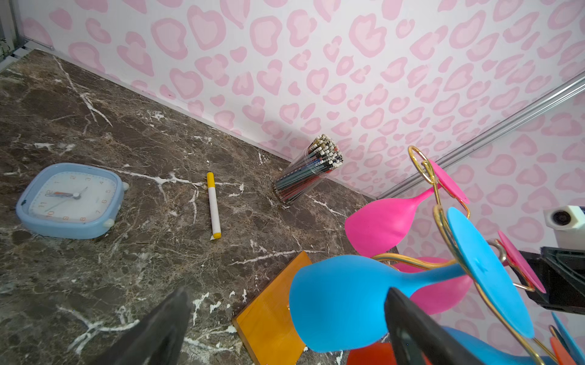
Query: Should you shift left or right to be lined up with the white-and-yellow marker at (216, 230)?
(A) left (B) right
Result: (A)
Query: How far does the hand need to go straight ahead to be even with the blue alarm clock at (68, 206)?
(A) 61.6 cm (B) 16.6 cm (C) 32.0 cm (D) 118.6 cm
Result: (B)
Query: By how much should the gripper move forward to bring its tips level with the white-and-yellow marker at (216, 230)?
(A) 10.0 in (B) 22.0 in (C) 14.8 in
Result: (A)
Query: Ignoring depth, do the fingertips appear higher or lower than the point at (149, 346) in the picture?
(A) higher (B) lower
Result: (A)
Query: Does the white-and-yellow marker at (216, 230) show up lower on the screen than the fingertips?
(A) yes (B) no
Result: (B)
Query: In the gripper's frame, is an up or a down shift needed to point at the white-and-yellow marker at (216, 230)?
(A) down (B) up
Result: (A)
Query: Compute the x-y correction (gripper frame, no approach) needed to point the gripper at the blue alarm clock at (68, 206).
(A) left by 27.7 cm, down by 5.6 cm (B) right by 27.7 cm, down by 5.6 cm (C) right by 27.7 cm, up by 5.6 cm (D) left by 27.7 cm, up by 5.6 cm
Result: (A)
